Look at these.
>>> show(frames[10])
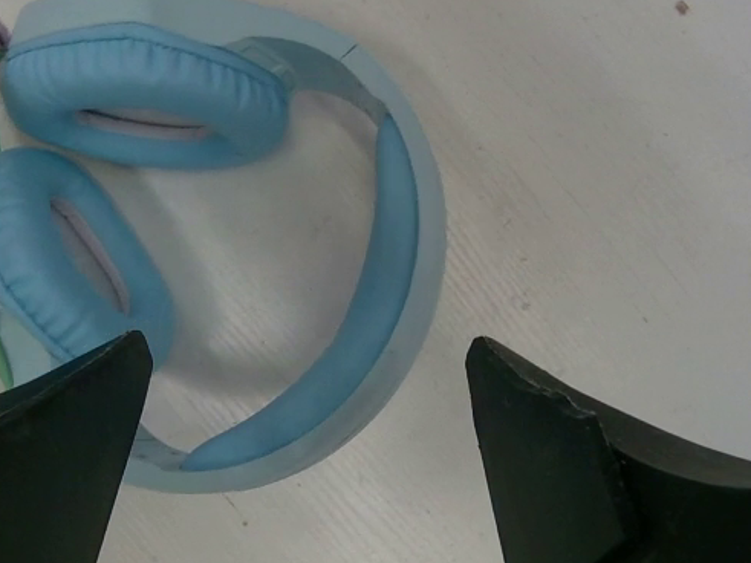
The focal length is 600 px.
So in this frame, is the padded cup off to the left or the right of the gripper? Left.
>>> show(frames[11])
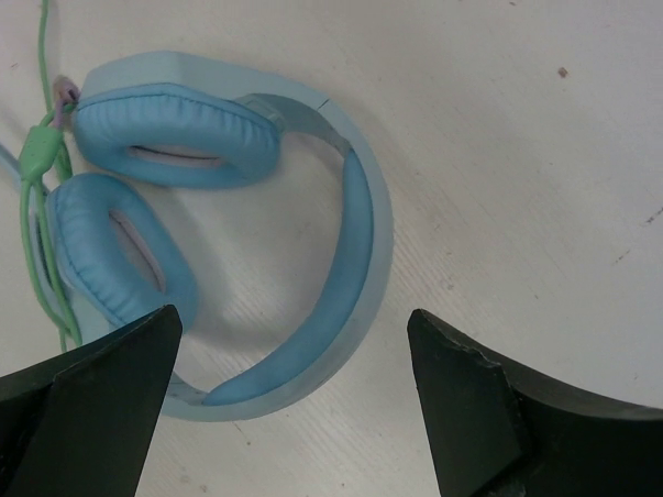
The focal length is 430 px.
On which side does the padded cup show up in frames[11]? Left.
